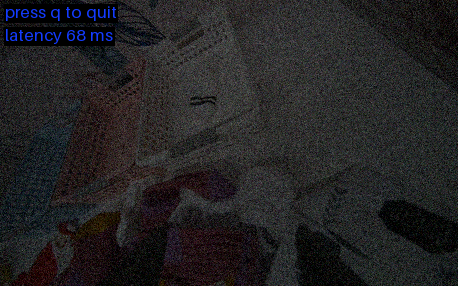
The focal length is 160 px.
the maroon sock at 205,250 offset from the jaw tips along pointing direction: 2 in
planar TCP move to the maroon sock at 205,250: left by 1 in, then down by 4 in
